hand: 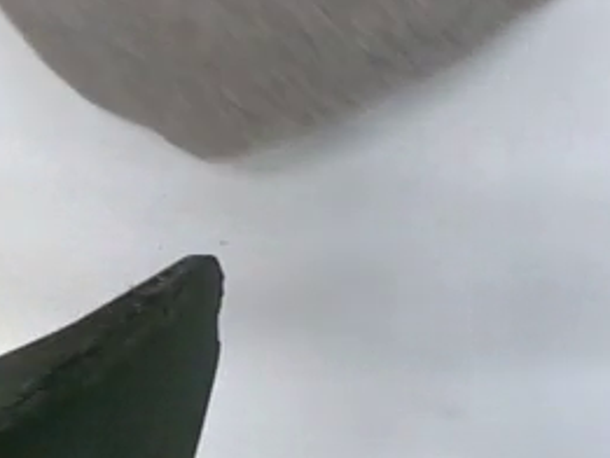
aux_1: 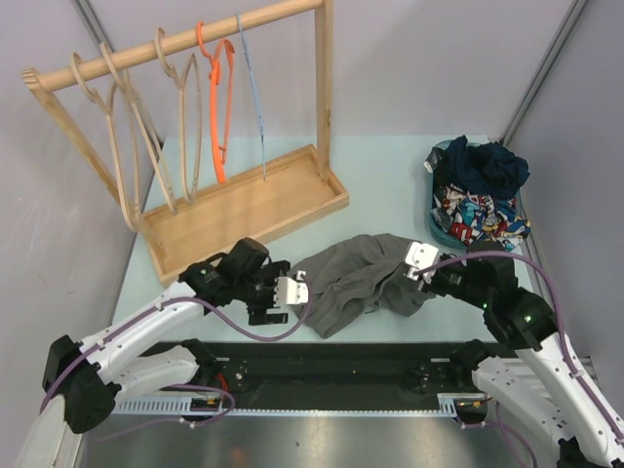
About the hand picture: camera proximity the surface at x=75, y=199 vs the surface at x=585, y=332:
The surface at x=585, y=332
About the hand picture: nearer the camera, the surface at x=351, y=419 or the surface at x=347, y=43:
The surface at x=347, y=43
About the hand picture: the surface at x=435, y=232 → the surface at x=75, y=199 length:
108 mm
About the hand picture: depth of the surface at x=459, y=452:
265 mm
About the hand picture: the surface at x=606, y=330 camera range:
237 mm
